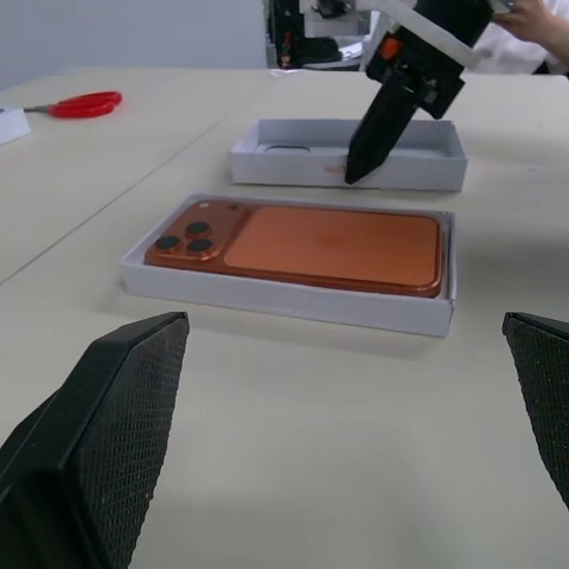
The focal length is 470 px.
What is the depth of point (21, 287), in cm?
26.9
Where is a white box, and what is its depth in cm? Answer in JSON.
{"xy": [413, 314], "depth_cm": 21.9}
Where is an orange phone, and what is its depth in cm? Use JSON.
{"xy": [328, 248], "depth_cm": 25.6}
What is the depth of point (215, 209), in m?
0.298
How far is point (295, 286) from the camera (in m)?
0.231
